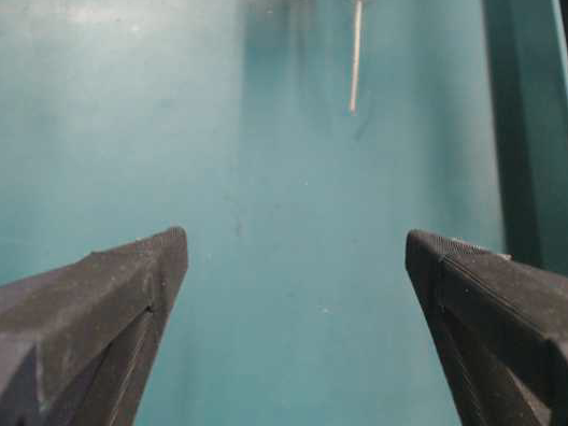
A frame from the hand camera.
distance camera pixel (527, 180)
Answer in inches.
10.7 in

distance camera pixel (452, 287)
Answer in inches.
5.2 in

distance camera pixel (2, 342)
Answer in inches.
3.8 in

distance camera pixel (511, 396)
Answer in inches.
5.0 in

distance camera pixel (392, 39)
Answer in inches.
11.9 in

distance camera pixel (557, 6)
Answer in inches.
12.2 in

